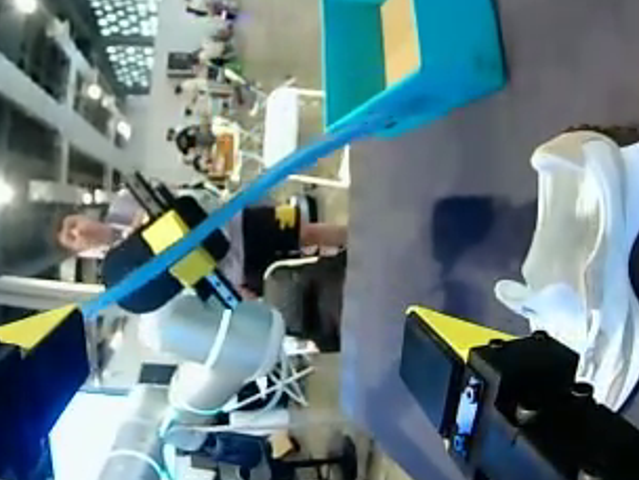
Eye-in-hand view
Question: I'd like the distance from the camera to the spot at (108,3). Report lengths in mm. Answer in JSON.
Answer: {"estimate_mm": 6329}

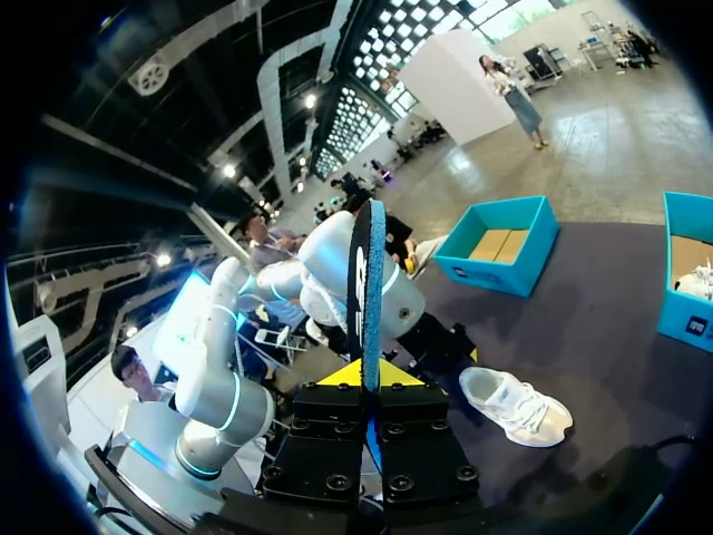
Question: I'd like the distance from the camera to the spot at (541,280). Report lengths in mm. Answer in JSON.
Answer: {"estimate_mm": 557}

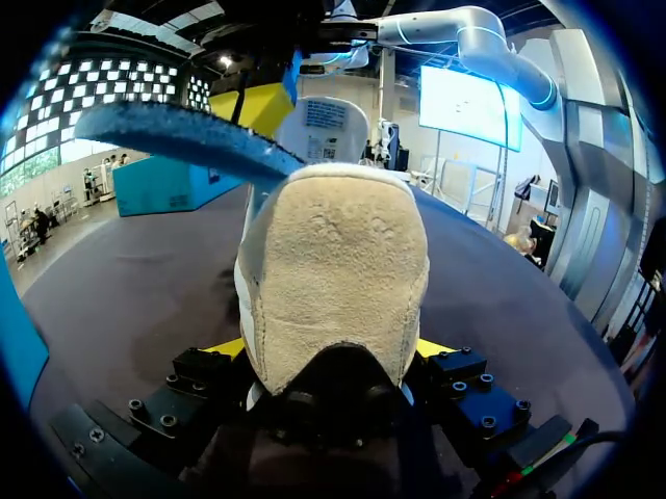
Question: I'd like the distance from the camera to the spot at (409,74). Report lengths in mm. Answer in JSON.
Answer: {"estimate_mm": 4162}

